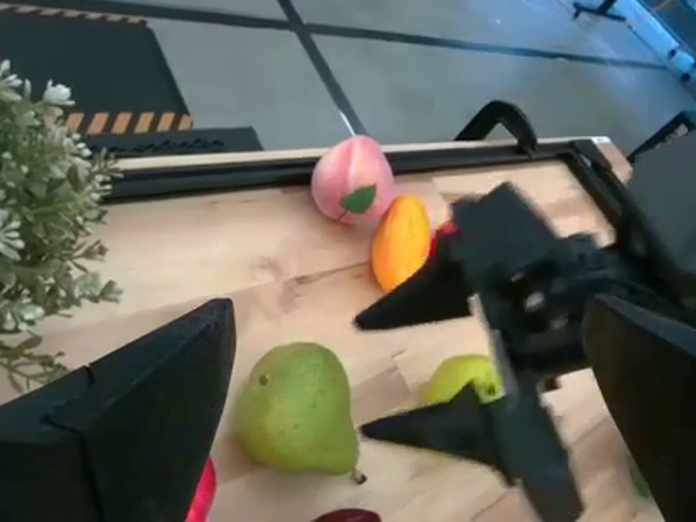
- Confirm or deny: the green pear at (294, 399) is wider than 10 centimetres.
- no
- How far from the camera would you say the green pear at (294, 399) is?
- 33.0 centimetres
